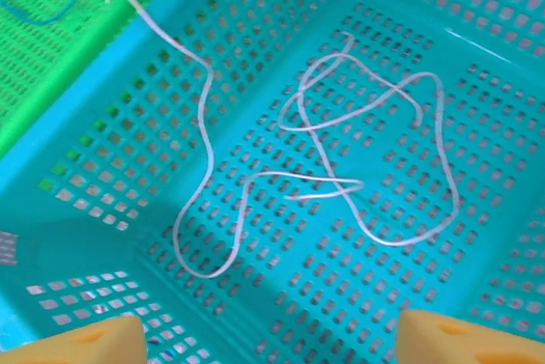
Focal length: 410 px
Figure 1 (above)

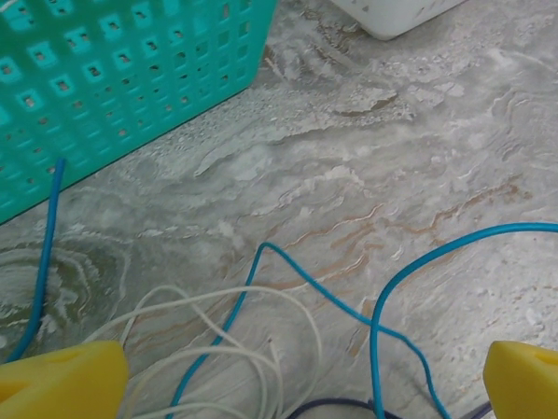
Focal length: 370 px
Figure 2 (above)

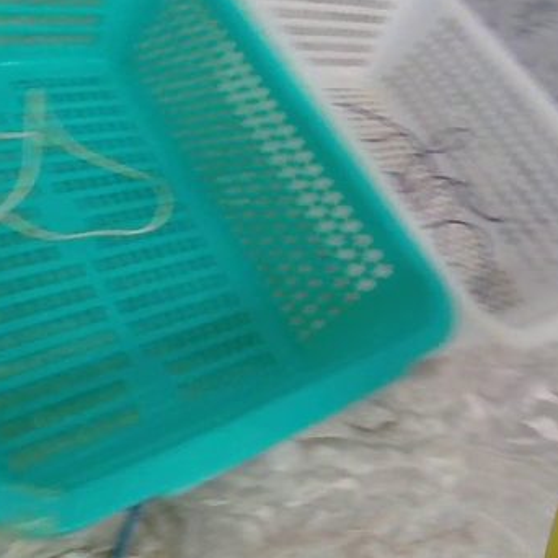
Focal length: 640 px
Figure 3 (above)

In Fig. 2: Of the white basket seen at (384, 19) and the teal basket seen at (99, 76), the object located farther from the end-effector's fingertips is the white basket.
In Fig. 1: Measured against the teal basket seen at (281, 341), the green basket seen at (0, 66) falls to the left in the image.
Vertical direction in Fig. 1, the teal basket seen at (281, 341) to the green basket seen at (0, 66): up.
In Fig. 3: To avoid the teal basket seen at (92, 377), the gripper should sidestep right.
